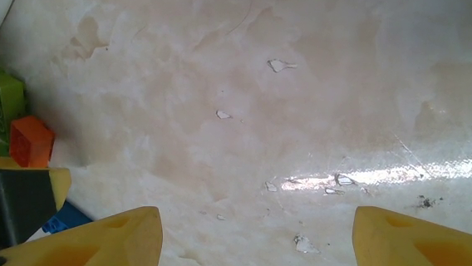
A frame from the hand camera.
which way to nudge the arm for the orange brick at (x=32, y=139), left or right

left

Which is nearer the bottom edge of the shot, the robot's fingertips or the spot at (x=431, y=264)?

the spot at (x=431, y=264)

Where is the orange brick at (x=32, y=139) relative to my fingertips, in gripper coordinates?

20.4 centimeters left, 9.0 centimeters down, 18.3 centimeters forward

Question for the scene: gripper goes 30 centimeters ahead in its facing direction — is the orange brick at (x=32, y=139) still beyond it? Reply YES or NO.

NO

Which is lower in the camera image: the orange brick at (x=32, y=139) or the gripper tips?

the gripper tips

